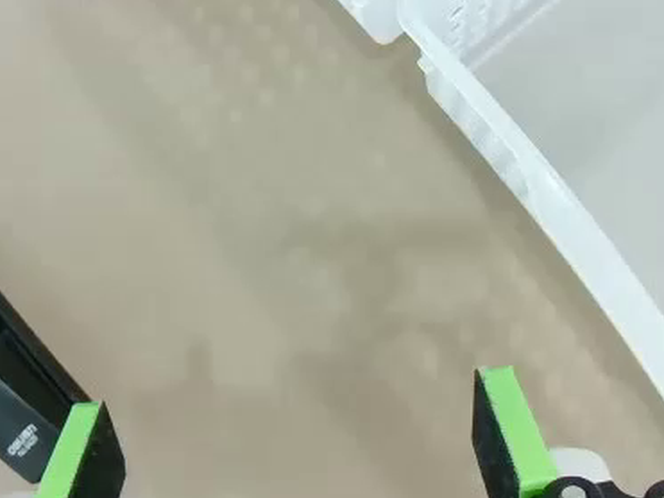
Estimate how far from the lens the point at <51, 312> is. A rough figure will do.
Approximately 25 centimeters.
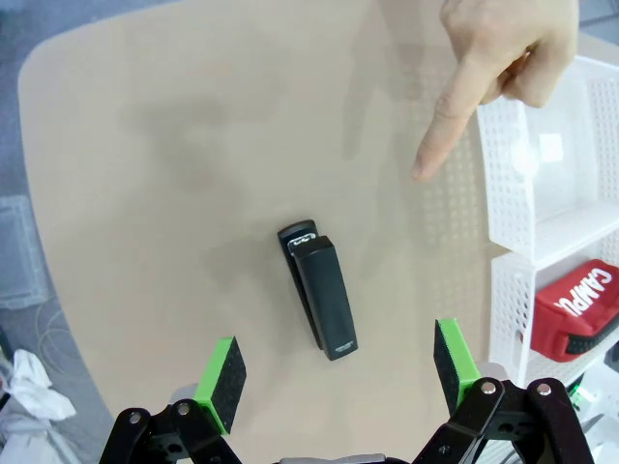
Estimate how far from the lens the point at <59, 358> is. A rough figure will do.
Approximately 103 centimeters.
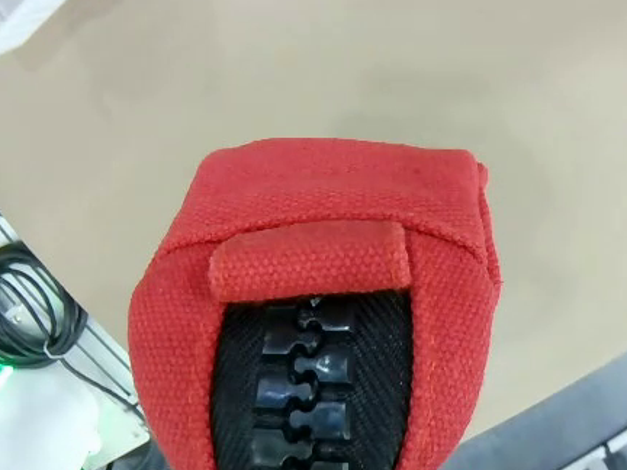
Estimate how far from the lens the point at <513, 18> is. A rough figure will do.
Approximately 32 centimeters.
